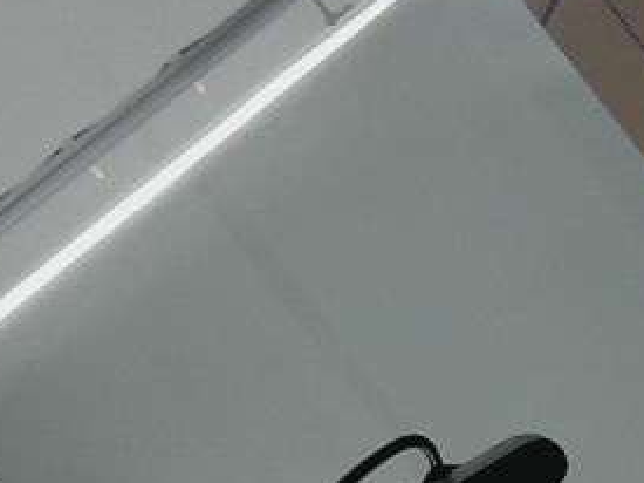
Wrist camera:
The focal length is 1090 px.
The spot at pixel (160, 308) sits 8.3 feet from the camera.
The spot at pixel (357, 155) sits 8.4 feet from the camera.
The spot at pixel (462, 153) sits 8.3 feet from the camera.
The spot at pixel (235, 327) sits 8.3 feet from the camera.
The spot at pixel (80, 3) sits 8.5 feet from the camera.
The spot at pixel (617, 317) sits 8.2 feet from the camera.
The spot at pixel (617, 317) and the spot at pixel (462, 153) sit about 1.7 feet from each other.
